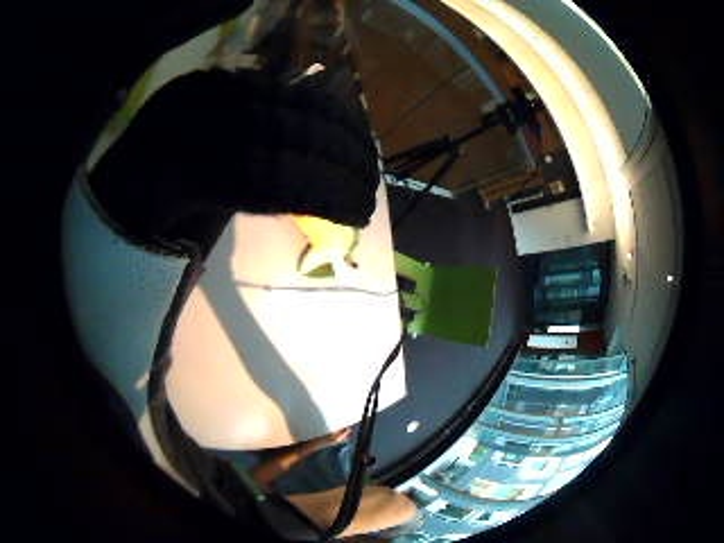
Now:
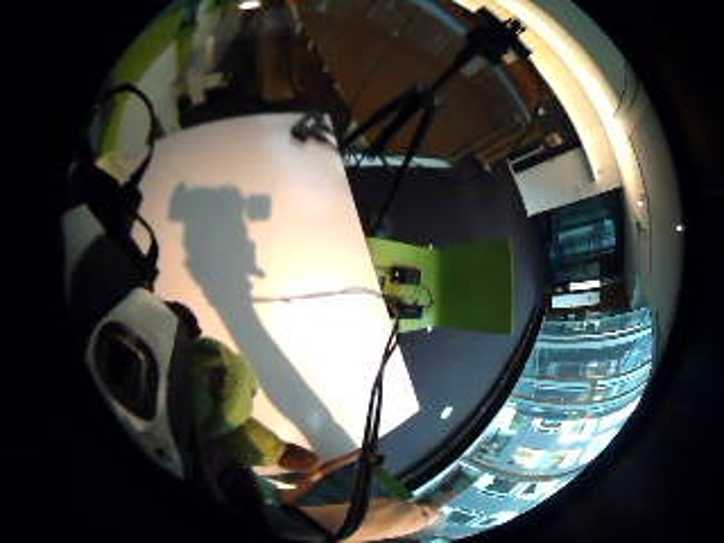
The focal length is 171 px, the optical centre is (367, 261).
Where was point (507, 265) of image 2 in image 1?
[491, 290]
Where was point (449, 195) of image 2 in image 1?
[449, 223]
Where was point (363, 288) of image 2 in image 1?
[384, 280]
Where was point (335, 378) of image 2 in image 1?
[351, 349]
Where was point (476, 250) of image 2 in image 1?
[466, 273]
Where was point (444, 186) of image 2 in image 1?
[446, 214]
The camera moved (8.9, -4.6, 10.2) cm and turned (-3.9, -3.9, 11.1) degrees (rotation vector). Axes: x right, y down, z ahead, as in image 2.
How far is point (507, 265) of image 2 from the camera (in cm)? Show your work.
Match in image 1: (491, 290)
Lens distortion: too large to triangulate
Depth ≈ 56.6 cm
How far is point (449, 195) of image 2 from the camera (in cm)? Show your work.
Match in image 1: (449, 223)
Lens distortion: too large to triangulate
Depth ≈ 169.9 cm
